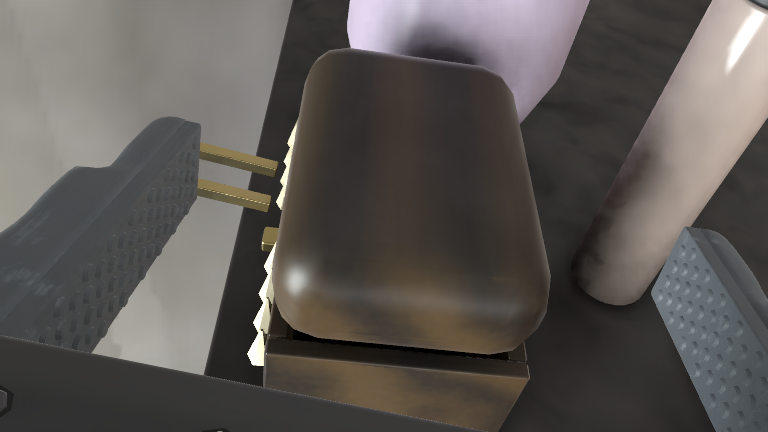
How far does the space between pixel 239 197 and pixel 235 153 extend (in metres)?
0.019

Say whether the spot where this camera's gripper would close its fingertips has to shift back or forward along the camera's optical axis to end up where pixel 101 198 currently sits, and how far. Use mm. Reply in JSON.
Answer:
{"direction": "back", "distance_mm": 42}

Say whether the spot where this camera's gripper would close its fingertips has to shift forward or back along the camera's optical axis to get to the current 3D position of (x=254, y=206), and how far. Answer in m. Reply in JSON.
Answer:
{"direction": "forward", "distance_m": 0.048}

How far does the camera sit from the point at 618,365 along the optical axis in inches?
9.77

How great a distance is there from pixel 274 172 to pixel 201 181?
2.5 cm

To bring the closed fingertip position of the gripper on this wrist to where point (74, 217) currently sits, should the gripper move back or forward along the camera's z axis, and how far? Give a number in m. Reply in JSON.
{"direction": "back", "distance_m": 0.048}

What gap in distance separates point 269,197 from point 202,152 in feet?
0.088

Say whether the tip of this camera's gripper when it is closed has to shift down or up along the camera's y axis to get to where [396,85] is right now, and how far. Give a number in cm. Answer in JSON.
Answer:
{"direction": "up", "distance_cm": 4.1}

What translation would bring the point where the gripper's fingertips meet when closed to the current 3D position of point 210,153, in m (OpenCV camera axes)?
(-0.067, -0.019, 0.054)

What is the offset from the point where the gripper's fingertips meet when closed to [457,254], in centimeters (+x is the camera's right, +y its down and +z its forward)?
(0.6, 1.1, 1.2)

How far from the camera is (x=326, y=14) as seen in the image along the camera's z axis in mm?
396

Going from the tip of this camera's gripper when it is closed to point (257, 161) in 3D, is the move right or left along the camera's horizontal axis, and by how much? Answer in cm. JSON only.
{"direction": "left", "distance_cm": 5.3}

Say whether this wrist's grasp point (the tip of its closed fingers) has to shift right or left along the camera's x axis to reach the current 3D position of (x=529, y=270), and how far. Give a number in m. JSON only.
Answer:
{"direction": "right", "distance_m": 0.025}

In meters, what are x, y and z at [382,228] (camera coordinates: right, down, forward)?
(0.000, 0.003, 0.166)

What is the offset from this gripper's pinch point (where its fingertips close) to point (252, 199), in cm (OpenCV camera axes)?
(-5.2, -0.4, 4.6)

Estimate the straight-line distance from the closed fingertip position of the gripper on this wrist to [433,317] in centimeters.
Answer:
2.9

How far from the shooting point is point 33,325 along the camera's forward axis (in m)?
0.085

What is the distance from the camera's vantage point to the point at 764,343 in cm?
11.4

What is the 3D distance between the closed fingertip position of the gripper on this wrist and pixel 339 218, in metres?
0.028

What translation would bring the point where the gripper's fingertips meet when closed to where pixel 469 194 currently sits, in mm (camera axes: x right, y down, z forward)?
(11, -5, 28)
